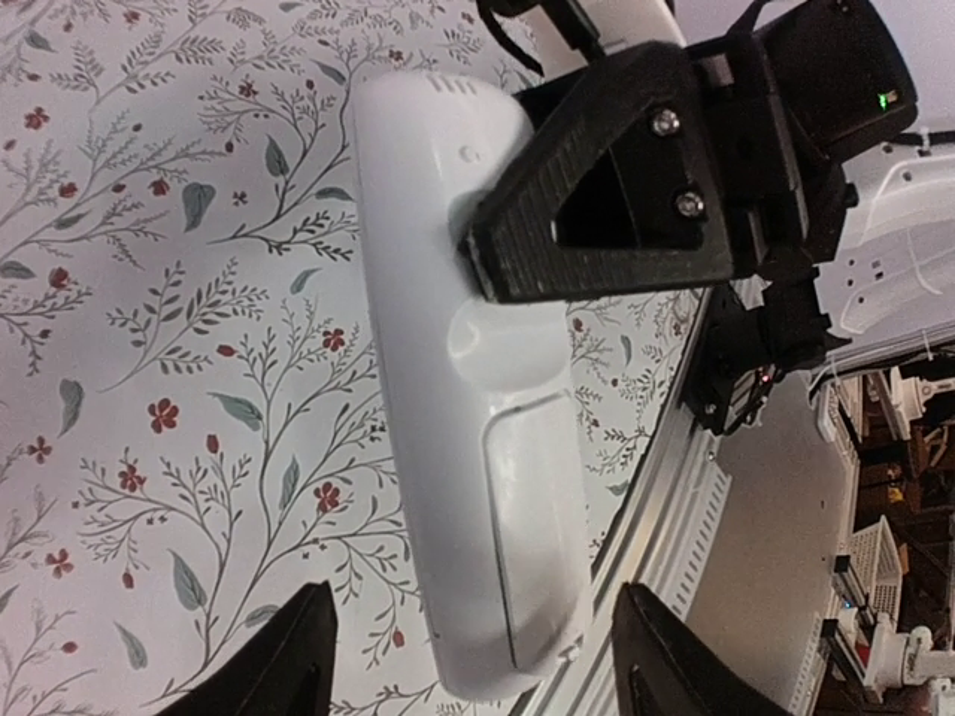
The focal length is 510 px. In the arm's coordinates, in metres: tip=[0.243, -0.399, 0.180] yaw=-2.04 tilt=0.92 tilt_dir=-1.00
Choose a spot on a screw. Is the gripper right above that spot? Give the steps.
Screw: at (664, 123)
Spot straight below the gripper: (475, 613)
Gap right in the image: about 0.025 m
Gap up in the image: about 0.105 m
Image right, in the arm's axes = (cos(yaw), sin(yaw)) = (cos(-2.04), sin(-2.04)) = (-0.452, -0.892)
Image up, in the arm's axes = (-sin(yaw), cos(yaw)) = (0.892, -0.452)
Move = gap right * image right + gap up * image up = 0.025 * (-0.452, -0.892) + 0.105 * (0.892, -0.452) = (0.082, -0.070) m
Goal = tip + move = (0.243, -0.399) + (0.082, -0.070) = (0.325, -0.469) m
Distance to move = sqrt(0.082^2 + (-0.070)^2) = 0.108 m
Lined up (within 0.02 m)? 0.108 >= 0.02, so no
